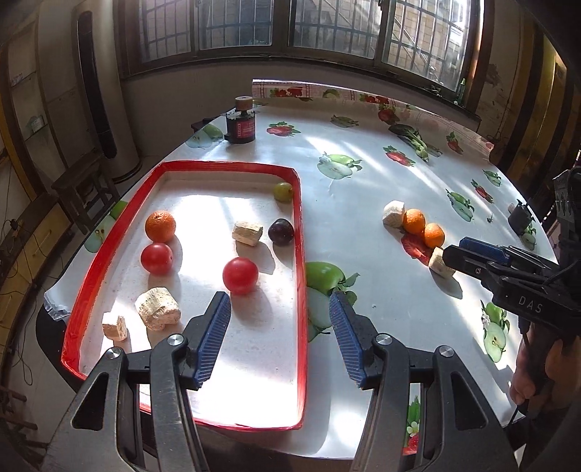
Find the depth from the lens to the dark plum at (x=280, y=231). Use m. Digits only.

0.232

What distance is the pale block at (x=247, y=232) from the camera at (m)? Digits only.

0.223

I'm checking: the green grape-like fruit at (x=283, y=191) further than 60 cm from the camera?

No

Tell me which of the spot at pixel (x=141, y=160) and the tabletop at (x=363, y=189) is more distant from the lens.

spot at pixel (x=141, y=160)

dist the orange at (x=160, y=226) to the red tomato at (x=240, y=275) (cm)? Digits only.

10.5

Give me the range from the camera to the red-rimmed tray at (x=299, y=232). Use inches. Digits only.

8.9

